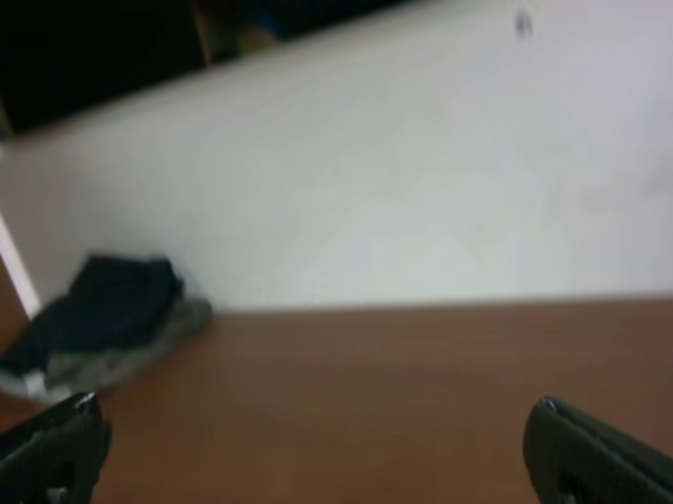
Need the closer of the surface at (96, 420) and the surface at (410, 314) to the camera. The surface at (96, 420).
How far from the camera would you say the surface at (544, 380) is? (in metres) 0.446 m.
From the camera, how far is the surface at (192, 321)? (in metres) 0.741 m.
What is the direct line distance between the surface at (410, 314) and the surface at (96, 420)? (in metres) 0.568 m.
How far is it from the surface at (593, 367) over to the surface at (192, 321)? (in metres) 0.567 m.
